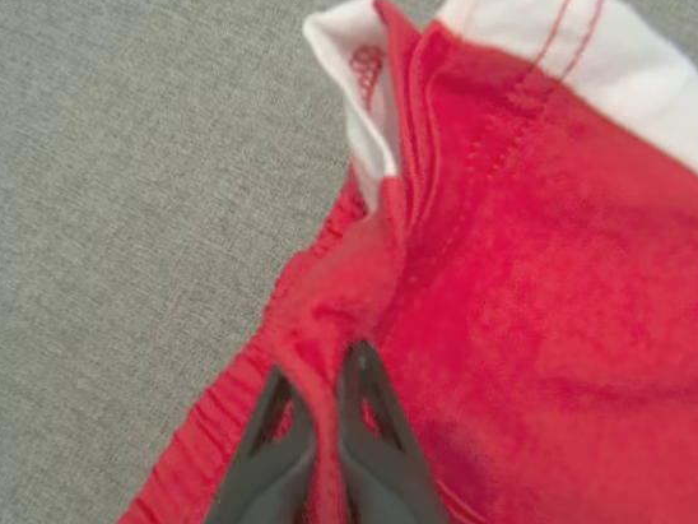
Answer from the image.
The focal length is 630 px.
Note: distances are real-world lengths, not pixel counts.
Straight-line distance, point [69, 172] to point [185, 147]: 4 centimeters.
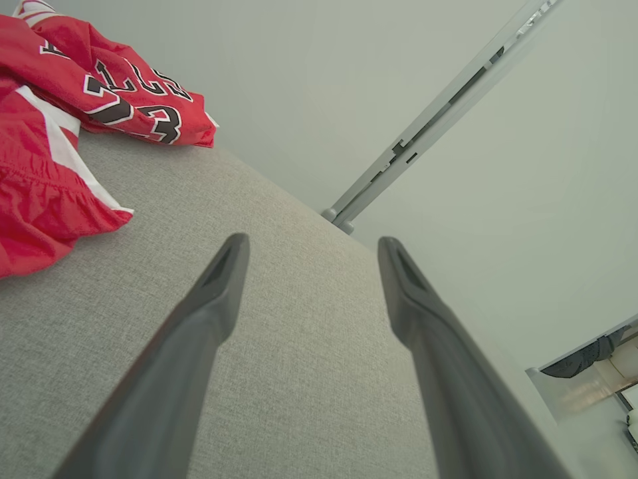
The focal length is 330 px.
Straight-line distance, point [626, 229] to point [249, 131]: 111 centimeters.
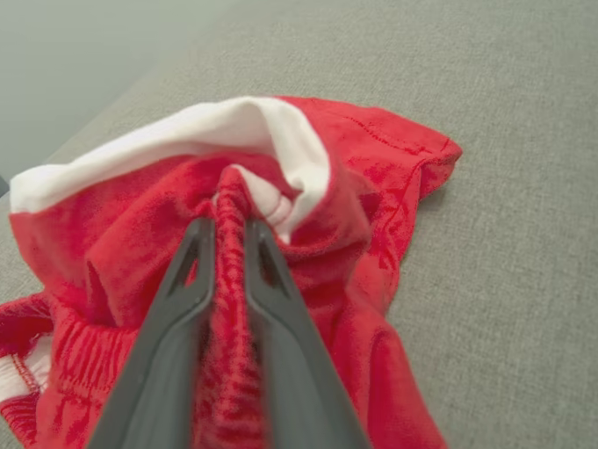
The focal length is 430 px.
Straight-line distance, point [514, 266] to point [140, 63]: 83 centimeters.
